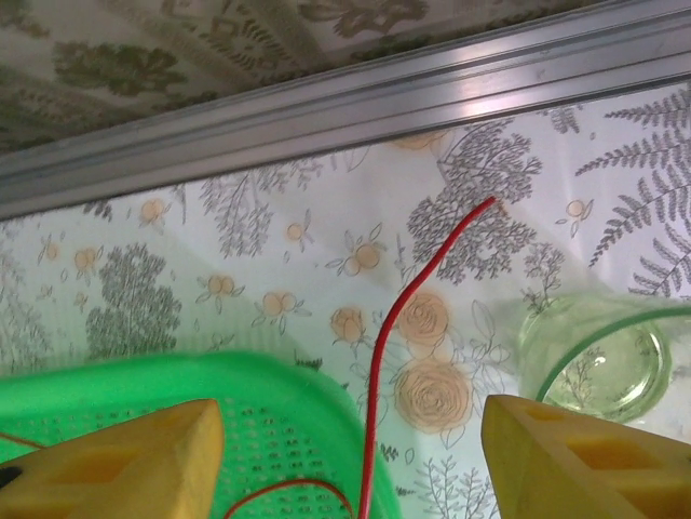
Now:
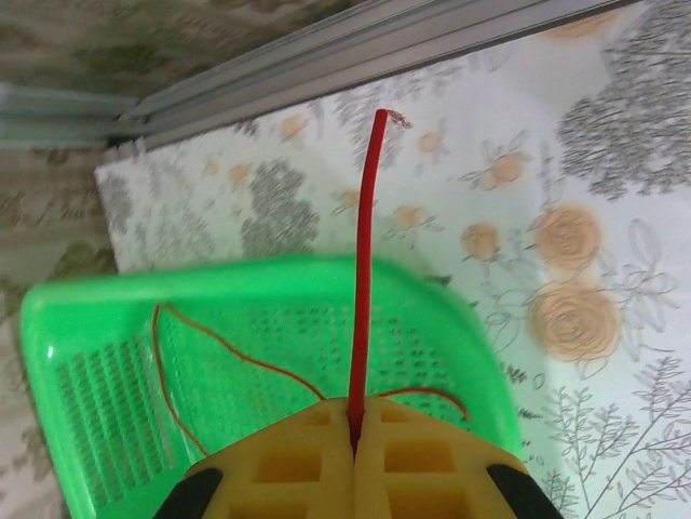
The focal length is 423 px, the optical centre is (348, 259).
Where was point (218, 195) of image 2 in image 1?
[58, 281]
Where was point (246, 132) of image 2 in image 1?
[97, 214]
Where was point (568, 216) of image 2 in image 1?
[422, 299]
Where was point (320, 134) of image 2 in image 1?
[183, 219]
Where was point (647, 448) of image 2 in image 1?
hidden
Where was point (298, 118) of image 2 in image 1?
[159, 202]
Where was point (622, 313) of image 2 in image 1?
[472, 382]
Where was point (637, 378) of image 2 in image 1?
hidden
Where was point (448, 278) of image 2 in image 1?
[319, 361]
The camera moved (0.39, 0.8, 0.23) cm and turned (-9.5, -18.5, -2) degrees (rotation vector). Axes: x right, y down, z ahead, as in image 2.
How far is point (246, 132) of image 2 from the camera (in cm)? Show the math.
Match in image 1: (97, 214)
Lens distortion: small
Corrected for the turn = (97, 214) rotated by (9.5, 18.5, 2) degrees = (255, 145)
Disparity in y = 145 − 132 = 13 px
Pixels from centre = 145 − 259 = -114 px
Depth = (focal length × move down − pixels from centre × move ahead) / disparity = (423 × 0.8 − (-114) × 0.23) / 13 = (338.4 − (-26.22)) / 13 = 364.62 / 13 = 28.0 cm
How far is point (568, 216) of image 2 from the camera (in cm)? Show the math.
Match in image 1: (422, 299)
Lens distortion: small
Corrected for the turn = (422, 299) rotated by (9.5, 18.5, 2) degrees = (576, 234)
Disparity in y = 234 − 216 = 18 px
Pixels from centre = 234 − 259 = -25 px
Depth = (focal length × move down − pixels from centre × move ahead) / disparity = (423 × 0.8 − (-25) × 0.23) / 18 = (338.4 − (-5.75)) / 18 = 344.15 / 18 = 19.1 cm
